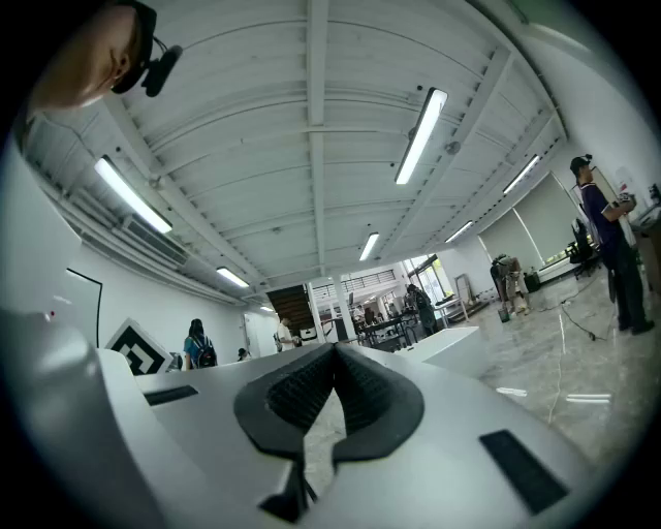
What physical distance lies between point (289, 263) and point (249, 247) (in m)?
1.224

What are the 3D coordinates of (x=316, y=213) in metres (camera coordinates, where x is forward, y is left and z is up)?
(2.235, 0.267, 0.764)

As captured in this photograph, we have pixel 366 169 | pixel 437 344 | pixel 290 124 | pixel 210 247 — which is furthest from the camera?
pixel 210 247

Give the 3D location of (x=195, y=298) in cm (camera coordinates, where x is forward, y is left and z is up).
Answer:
(305.0, 342.5, -82.1)

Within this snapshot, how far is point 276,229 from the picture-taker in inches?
100.95

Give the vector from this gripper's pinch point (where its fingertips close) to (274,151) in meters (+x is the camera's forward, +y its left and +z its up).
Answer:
(1.265, 0.631, 1.253)

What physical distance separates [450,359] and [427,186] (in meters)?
2.580

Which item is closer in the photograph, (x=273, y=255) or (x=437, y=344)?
(x=437, y=344)

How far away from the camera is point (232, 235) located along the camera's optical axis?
7.640 ft

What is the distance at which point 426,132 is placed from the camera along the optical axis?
1.136m

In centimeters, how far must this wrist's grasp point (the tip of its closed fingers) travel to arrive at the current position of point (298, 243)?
314.1

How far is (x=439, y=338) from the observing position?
1749mm

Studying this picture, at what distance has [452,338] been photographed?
1.507m

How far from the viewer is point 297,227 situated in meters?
2.673

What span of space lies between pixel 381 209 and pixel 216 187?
2.580 metres

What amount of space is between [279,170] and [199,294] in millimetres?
3636

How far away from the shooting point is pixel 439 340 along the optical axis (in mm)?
1658

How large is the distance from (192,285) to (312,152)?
3516 millimetres

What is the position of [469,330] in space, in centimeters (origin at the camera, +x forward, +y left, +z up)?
(149.9, -168.3, -81.6)

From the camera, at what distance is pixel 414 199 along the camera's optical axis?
105.02 inches

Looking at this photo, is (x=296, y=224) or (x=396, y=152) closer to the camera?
(x=396, y=152)

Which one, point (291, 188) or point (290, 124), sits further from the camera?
point (291, 188)

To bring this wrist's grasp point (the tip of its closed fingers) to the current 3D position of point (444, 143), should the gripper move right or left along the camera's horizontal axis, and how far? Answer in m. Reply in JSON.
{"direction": "right", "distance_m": 1.548}

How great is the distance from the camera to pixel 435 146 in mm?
1620

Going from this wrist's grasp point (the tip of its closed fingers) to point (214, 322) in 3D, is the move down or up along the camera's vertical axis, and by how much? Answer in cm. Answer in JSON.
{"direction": "down", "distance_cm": 151.7}

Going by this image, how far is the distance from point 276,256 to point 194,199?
80.20 inches

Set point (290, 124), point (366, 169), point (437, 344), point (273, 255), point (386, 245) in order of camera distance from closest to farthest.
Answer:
point (290, 124) → point (437, 344) → point (366, 169) → point (273, 255) → point (386, 245)
